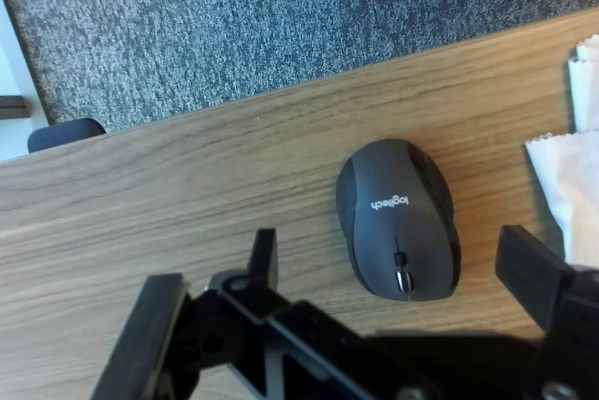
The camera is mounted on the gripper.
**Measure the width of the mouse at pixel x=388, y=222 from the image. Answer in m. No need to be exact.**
Looks like 0.06 m.

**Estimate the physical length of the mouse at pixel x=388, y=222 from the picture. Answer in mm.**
Roughly 99 mm at its longest.

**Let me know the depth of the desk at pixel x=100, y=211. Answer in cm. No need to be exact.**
Close to 30 cm.

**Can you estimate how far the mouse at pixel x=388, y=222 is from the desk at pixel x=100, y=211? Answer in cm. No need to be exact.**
Estimated: 21 cm.

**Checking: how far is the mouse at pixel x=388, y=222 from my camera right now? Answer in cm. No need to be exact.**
22 cm or so.

